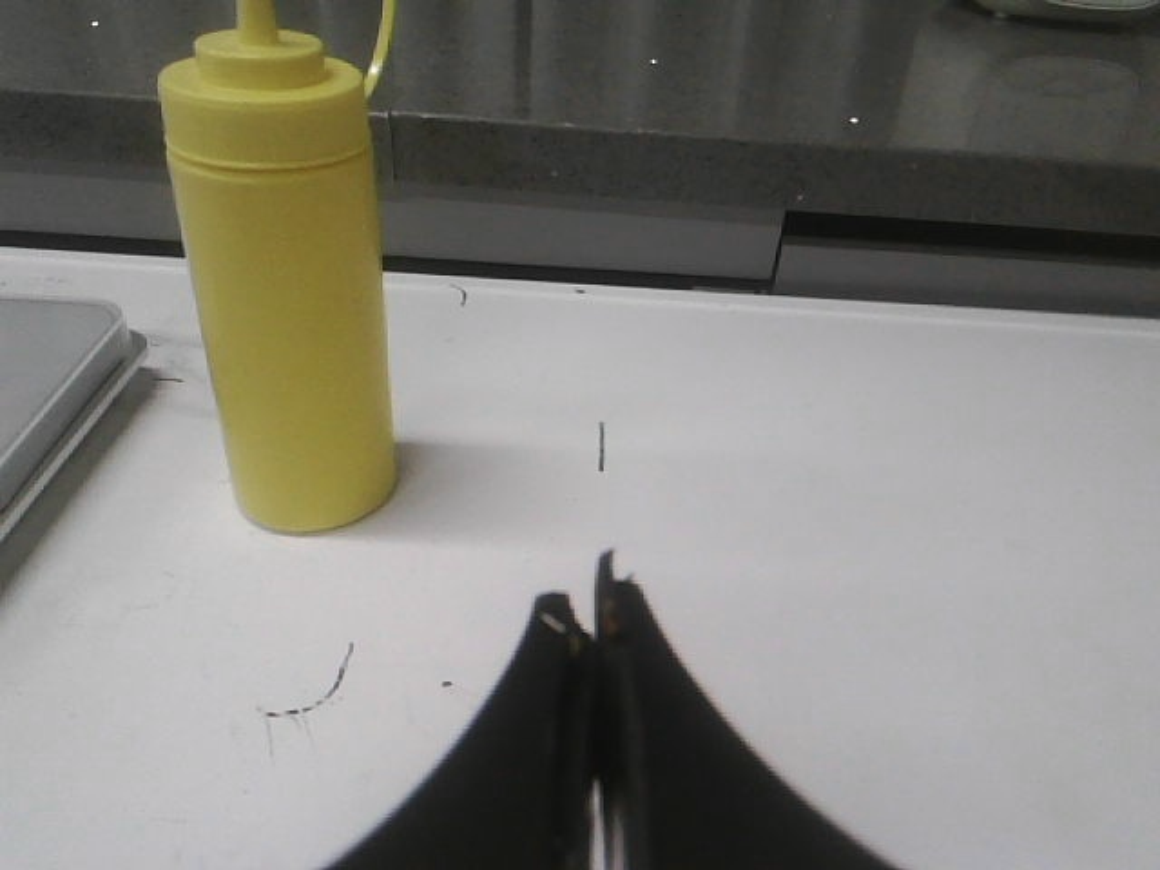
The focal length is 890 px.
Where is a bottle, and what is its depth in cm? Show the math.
Location: (292, 292)
Edge pixels: (189, 267), (381, 267)
Apparent size = 381 - 189 = 192 px
True size: about 6.0 cm
Distance = focal length * true size / apparent size = 890 * 6.0 / 192 = 27.8 cm
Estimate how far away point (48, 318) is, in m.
0.396
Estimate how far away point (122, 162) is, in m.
0.501
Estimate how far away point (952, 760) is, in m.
0.276
